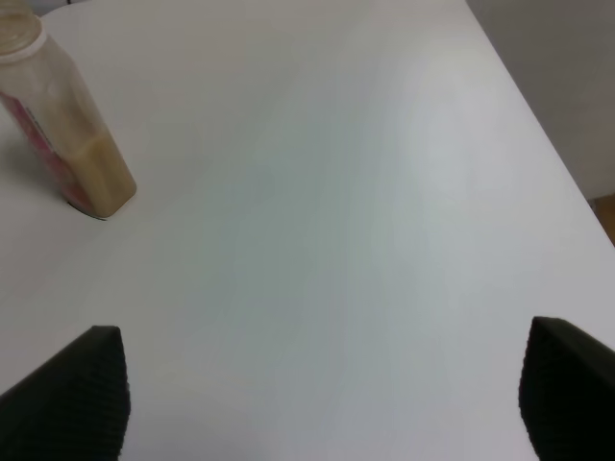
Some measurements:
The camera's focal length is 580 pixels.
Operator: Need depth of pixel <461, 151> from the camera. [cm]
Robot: 48.6
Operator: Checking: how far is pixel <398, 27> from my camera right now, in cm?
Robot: 60.0
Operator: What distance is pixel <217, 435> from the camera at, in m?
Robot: 0.343
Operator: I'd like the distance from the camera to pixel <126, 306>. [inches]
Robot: 15.6
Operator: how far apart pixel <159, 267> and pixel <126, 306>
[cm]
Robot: 3.7
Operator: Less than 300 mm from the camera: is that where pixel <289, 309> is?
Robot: no
